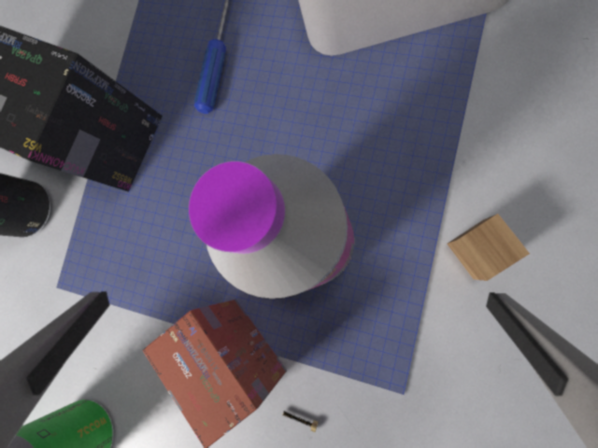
Where along the depth axis is the box at (215, 368), counting from the camera? No need to be exact. Say it as you would aloud.
Answer: twenty-one centimetres
Range to the bottle at (256, 217)? No need to be exact. Say it as you would aloud.
Answer: twelve centimetres
Find the distance between the screwdriver at (211, 71) and the camera. No need to be exact. Say it as you would aloud.
Answer: thirty-one centimetres
Find the distance between the bolt at (302, 421) and the camera. No need to be exact. Say it as you would aloud.
Answer: twenty-seven centimetres
quick check: the cube at (488, 248) or pixel (109, 371) closer to cam?
Answer: the cube at (488, 248)
Less than 40 centimetres between the lens and pixel (505, 262)? Return a boolean.
Answer: true
What distance separates pixel (261, 198) from the camera? No need to be exact. Say it as you would aloud.
Answer: twelve centimetres
what is distance between the screwdriver at (211, 71) and the bolt at (302, 421)
No need to be exact. Say it as you would aloud.
Answer: twenty-nine centimetres
